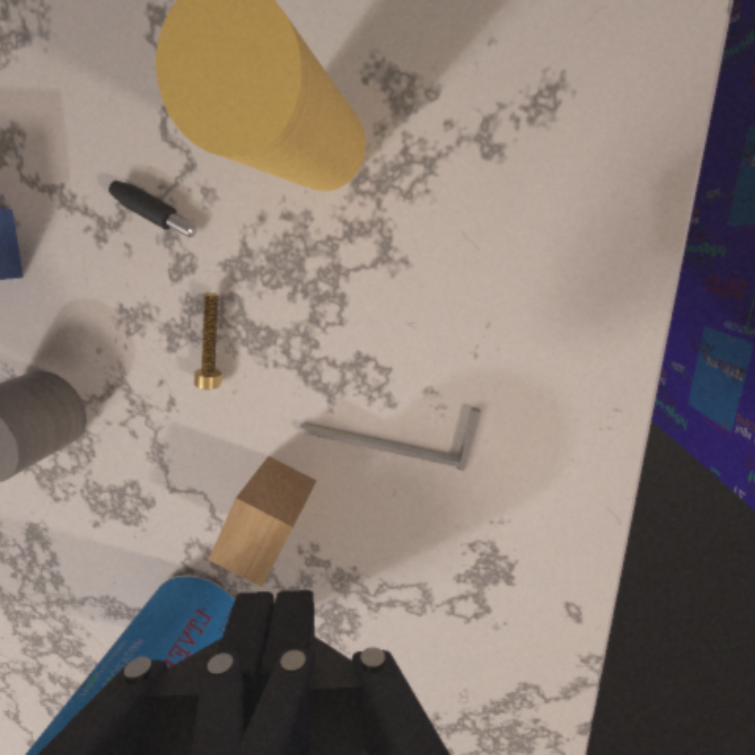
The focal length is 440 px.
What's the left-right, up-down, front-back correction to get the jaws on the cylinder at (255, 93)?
Estimate: 0.001 metres left, 0.120 metres up and 0.006 metres forward.
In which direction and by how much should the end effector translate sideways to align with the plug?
My estimate is 0.057 metres left.
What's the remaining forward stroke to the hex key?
Something like 0.085 metres.
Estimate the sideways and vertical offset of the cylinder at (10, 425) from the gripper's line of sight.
0.118 metres left and 0.027 metres up should do it.
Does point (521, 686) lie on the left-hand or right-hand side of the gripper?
Right, as far as I can tell.
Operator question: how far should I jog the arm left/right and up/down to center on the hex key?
0.043 metres right and 0.013 metres up, roughly.
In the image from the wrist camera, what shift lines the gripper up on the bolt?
The move is 0.041 metres left and 0.047 metres up.
